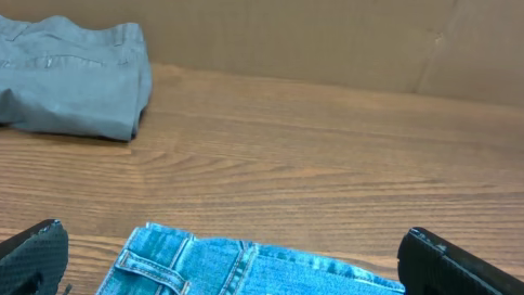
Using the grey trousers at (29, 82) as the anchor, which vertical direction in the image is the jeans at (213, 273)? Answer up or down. down
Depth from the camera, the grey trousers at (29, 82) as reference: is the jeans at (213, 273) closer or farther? closer
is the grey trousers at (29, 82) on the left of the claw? yes
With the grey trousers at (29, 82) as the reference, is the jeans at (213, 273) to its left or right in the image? right
